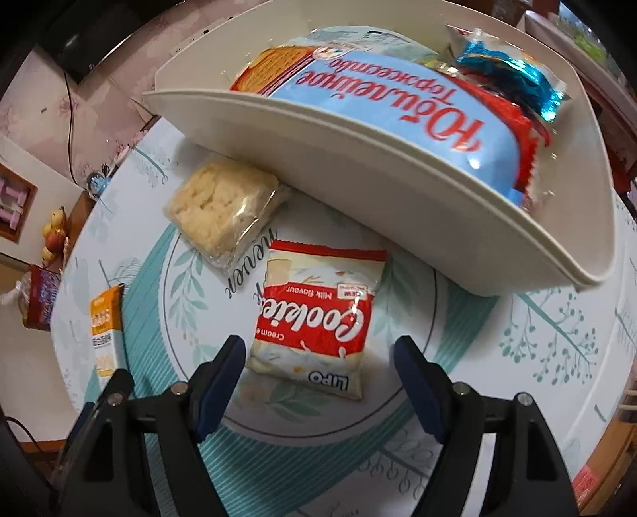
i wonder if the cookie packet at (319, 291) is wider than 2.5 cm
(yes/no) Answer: Yes.
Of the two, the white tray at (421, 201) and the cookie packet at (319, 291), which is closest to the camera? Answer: The white tray is closer to the camera.
